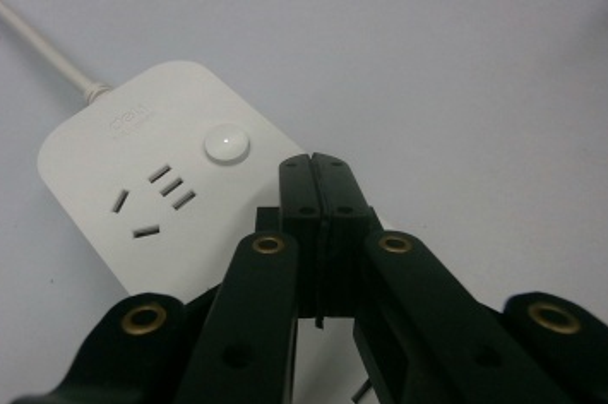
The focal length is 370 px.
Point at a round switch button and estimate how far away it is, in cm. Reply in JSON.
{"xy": [226, 142], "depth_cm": 12.1}
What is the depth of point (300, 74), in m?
0.18
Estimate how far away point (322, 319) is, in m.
0.09
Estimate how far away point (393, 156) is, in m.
0.16
